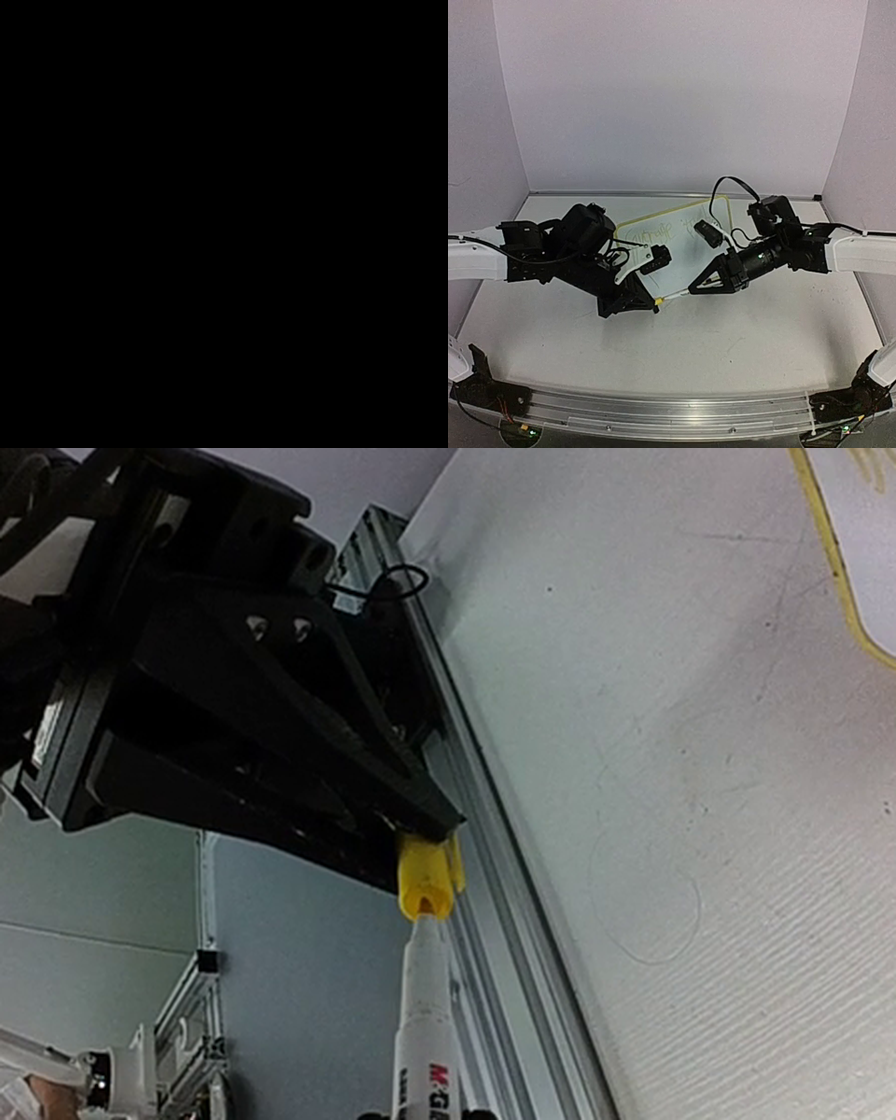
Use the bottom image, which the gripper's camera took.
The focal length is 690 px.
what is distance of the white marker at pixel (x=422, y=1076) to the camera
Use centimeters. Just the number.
9.6
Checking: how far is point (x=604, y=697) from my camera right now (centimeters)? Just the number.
37.6
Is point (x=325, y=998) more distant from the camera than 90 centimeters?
Nope
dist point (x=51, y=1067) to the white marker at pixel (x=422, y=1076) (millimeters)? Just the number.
1001
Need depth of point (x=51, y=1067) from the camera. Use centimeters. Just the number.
83.1
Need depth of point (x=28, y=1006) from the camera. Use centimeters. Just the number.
172.3
